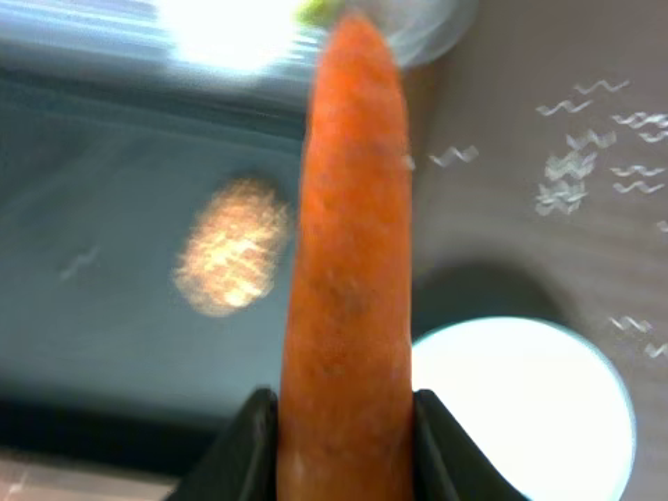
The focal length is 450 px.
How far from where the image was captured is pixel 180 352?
24.4cm

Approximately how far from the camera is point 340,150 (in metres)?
0.095

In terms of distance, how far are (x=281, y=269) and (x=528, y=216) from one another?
0.137 metres

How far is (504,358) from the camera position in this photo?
217 mm

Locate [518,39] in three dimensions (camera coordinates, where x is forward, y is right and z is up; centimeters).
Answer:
(24.0, 10.0, 11.4)

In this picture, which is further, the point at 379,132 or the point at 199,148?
the point at 199,148

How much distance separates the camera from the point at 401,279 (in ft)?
0.296

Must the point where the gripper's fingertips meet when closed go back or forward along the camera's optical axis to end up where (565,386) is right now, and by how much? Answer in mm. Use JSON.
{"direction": "forward", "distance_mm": 121}

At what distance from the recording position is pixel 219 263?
0.795 feet

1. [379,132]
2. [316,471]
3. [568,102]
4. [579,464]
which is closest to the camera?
[316,471]

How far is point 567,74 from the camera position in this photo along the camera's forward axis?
9.49 inches

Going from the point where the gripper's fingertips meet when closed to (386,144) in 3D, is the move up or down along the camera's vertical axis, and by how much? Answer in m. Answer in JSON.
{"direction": "up", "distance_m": 0.057}

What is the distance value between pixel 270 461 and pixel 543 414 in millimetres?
202

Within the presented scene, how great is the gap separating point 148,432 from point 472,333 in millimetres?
180

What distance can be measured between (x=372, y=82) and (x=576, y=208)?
192mm

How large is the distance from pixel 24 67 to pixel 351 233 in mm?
238

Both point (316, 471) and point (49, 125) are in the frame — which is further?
point (49, 125)

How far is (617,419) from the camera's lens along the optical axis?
20.3 centimetres

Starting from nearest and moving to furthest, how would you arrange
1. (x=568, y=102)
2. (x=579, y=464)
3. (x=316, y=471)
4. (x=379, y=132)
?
(x=316, y=471), (x=379, y=132), (x=579, y=464), (x=568, y=102)

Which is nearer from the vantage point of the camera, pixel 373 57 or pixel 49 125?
pixel 373 57

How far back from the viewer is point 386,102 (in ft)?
0.330

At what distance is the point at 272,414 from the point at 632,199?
9.80 inches

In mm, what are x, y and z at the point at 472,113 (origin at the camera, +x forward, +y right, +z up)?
(241, 75, 74)

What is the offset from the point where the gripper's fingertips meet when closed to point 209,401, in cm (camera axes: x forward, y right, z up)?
(15.1, -6.9, -4.8)

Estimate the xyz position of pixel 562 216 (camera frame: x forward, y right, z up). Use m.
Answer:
(0.245, 0.127, 0.019)

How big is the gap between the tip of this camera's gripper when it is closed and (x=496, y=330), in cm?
13.1

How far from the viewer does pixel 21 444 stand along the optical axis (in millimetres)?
247
